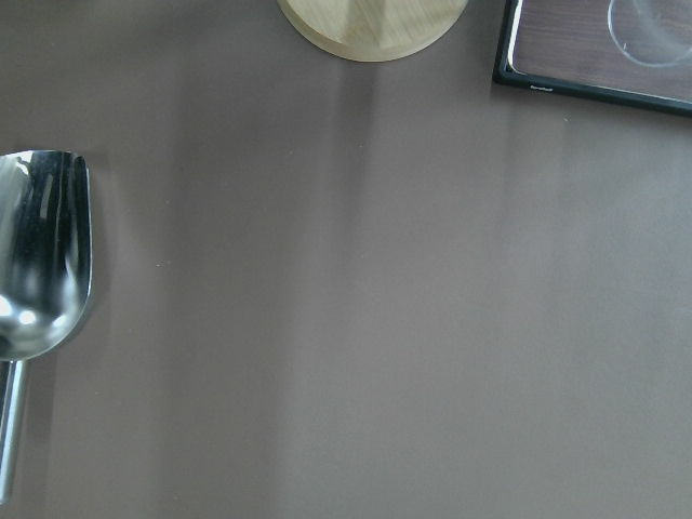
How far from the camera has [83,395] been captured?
0.37m

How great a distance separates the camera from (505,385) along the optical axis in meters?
0.37

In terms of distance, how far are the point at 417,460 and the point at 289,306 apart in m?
0.15

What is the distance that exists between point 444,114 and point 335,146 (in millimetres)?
81

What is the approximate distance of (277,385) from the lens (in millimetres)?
369

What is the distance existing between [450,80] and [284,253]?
0.17 meters

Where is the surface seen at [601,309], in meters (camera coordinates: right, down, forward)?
(0.184, 0.038, 0.362)

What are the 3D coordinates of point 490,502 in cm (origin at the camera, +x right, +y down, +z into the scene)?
(10.6, 18.2, 37.1)

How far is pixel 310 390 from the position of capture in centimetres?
36.9

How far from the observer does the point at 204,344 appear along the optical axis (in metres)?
0.37

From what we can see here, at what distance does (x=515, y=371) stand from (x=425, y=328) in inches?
2.87

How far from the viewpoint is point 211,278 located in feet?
1.20

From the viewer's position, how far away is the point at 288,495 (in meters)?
0.38

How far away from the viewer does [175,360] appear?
1.215 ft

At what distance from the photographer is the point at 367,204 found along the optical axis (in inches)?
14.23

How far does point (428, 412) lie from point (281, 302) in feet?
0.44

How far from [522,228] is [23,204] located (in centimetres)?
35.0

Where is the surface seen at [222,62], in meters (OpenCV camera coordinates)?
(-0.090, -0.141, 0.359)
